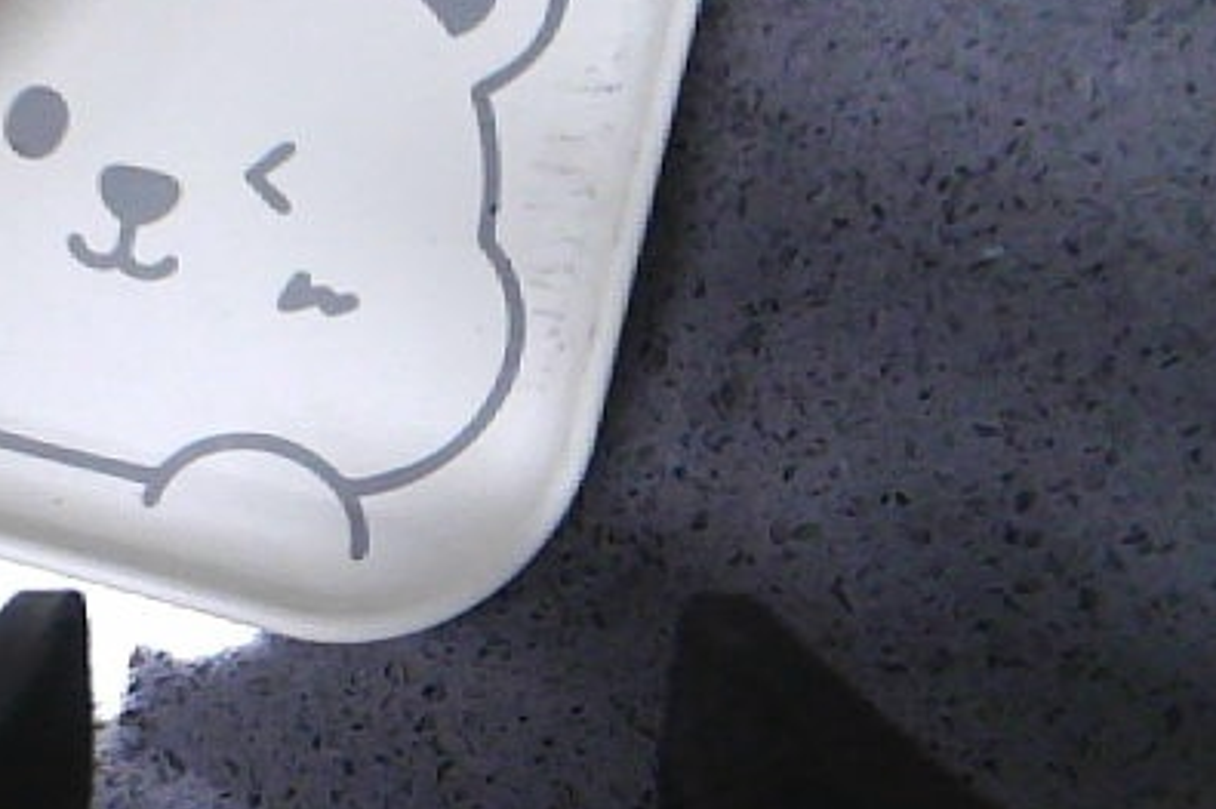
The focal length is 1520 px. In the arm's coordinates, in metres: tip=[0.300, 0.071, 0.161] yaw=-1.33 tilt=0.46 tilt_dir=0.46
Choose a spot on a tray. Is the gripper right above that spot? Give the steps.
Tray: at (186, 263)
Where the gripper would land: (440, 614)
Error right in the image ≈ -0.037 m
Error up in the image ≈ 0.046 m
Image right, in the arm's axes = (cos(yaw), sin(yaw)) = (cos(-1.33), sin(-1.33)) = (0.238, -0.971)
Image up, in the arm's axes = (-sin(yaw), cos(yaw)) = (0.971, 0.238)
Move = error right · image right + error up · image up = -0.037 · (0.238, -0.971) + 0.046 · (0.971, 0.238) = (0.036, 0.047) m
New position = tip + move = (0.300, 0.071) + (0.036, 0.047) = (0.336, 0.118) m
Distance to move = √(0.036² + 0.047²) = 0.059 m
Lined up (within 0.02 m)? 0.059 ≥ 0.02, so no
